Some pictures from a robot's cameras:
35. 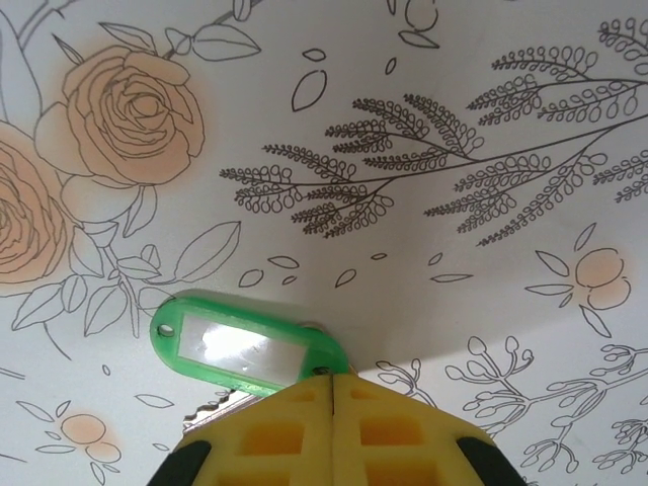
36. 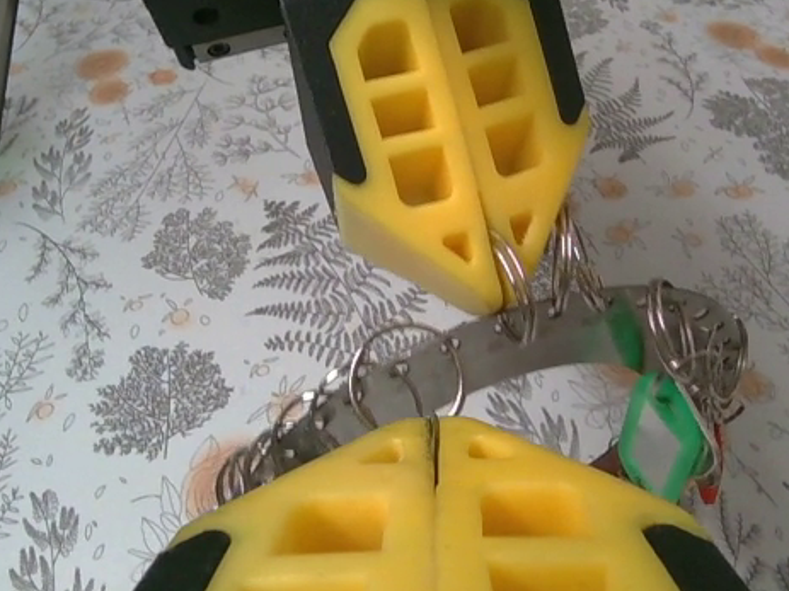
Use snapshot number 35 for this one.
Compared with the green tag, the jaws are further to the right in the image.
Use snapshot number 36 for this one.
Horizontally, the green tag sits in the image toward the right.
